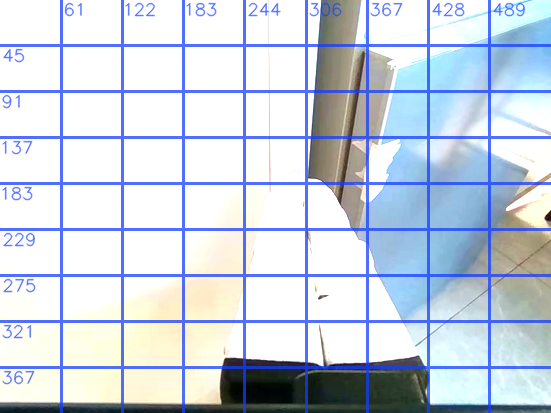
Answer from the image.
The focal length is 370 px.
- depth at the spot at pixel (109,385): 566 mm
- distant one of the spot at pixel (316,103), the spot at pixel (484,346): the spot at pixel (484,346)
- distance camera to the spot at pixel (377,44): 432 mm
